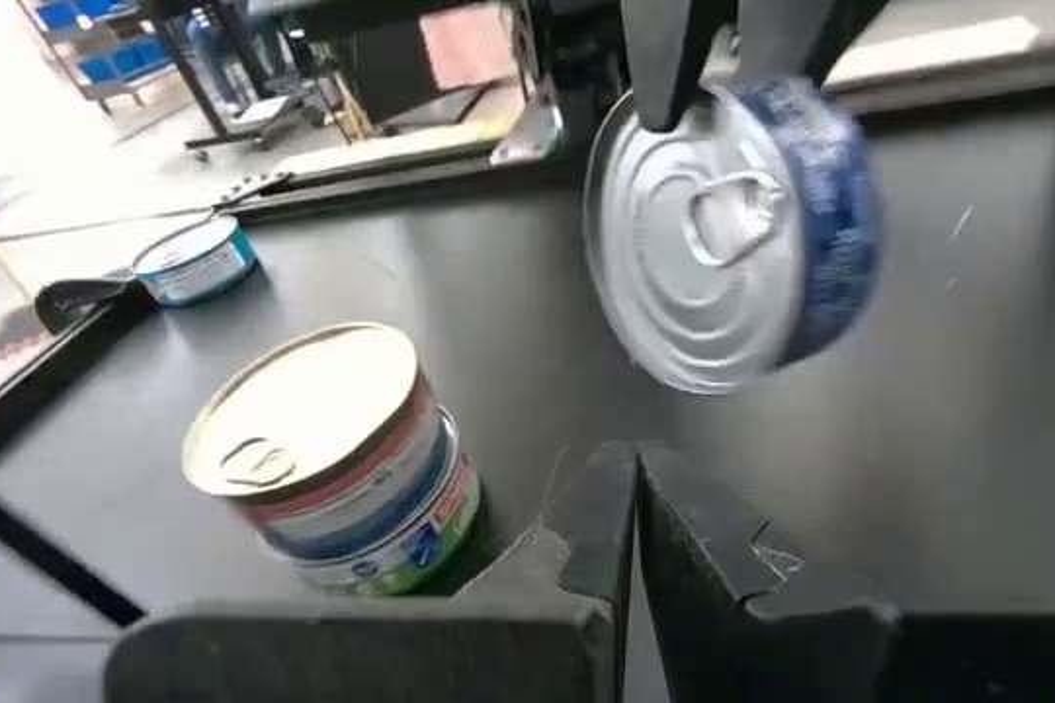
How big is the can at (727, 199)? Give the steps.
Real size ≈ 7.1 cm
Opposite edges: (710, 82), (753, 378)
Apparent size = √((753 − 710)² + (378 − 82)²) = 299 px
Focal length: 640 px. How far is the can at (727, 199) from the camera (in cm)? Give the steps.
Depth = focal length × real size ÷ apparent size = 640 × 7.1 ÷ 299 = 15.2 cm
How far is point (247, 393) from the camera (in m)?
0.241
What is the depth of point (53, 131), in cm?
507.6
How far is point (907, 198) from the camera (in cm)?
37.2
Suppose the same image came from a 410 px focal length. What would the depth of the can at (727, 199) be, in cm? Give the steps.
Depth = focal length × real size ÷ apparent size = 410 × 7.1 ÷ 299 = 9.7 cm
